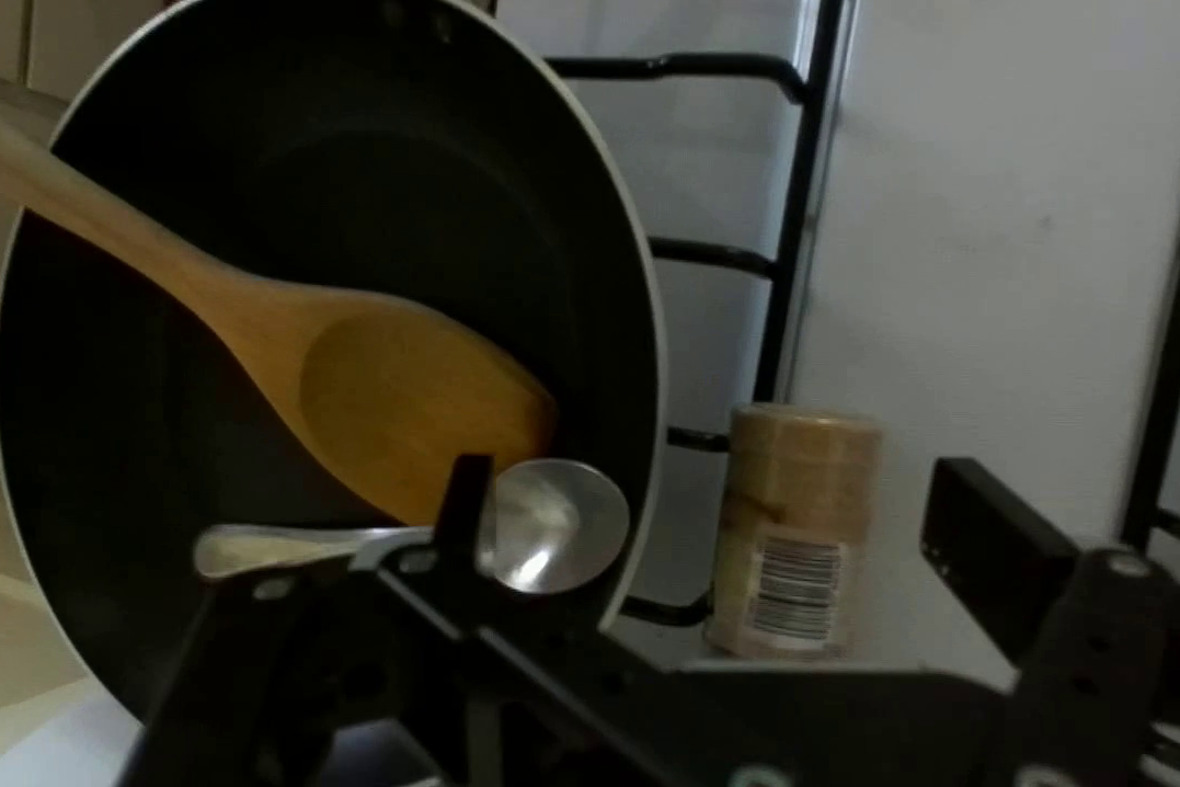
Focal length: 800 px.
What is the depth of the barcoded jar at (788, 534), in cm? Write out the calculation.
True size ≈ 4.3 cm
Edges: (717, 525), (864, 544)
Apparent size = √((864 - 717)² + (544 - 525)²) = 148 px
Distance = focal length · true size / apparent size = 800 · 4.3 / 148 = 23.2 cm
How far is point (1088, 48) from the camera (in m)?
0.244
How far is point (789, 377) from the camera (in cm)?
28.1
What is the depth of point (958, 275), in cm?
25.8
